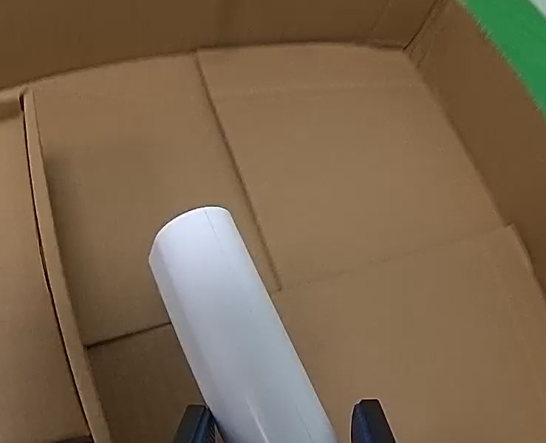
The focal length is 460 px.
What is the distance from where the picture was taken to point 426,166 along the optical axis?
30.6 cm

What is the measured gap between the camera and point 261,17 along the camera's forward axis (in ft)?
0.969

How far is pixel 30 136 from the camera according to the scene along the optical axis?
0.535ft

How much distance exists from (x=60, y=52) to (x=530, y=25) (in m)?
0.718

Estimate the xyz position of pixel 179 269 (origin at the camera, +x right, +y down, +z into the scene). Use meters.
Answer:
(-0.026, 0.013, 0.123)

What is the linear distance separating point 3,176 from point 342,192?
18.8 centimetres

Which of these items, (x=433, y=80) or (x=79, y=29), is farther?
(x=433, y=80)

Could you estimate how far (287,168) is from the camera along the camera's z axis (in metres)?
0.270

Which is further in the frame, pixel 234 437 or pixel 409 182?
pixel 409 182

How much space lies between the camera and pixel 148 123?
0.866 ft

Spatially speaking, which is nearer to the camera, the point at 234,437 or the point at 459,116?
the point at 234,437

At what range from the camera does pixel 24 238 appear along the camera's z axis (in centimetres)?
15.4

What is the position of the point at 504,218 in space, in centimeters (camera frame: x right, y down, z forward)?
(17.1, -0.7, 30.6)

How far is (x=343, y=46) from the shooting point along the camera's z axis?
0.343 metres

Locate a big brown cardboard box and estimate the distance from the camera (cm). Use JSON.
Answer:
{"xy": [499, 111], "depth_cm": 29.9}

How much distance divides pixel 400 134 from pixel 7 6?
10.59 inches

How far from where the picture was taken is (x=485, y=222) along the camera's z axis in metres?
0.300

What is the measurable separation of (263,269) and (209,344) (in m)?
0.120

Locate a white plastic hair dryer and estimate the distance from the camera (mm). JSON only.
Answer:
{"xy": [253, 375], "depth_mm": 109}
